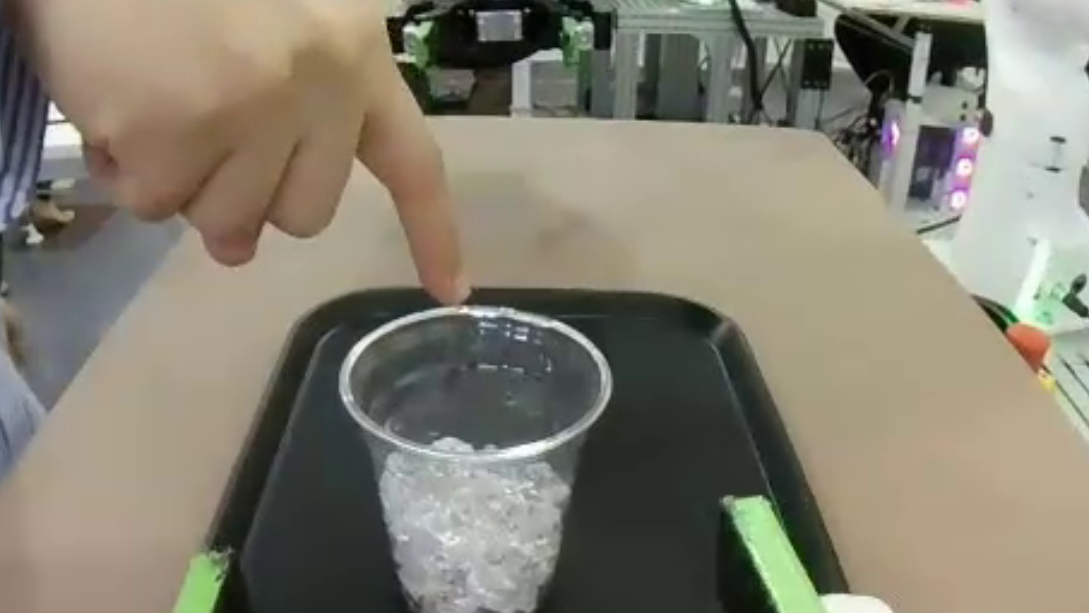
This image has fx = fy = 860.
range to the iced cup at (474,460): 26.5 centimetres
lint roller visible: 0
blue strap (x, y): can't see any blue strap
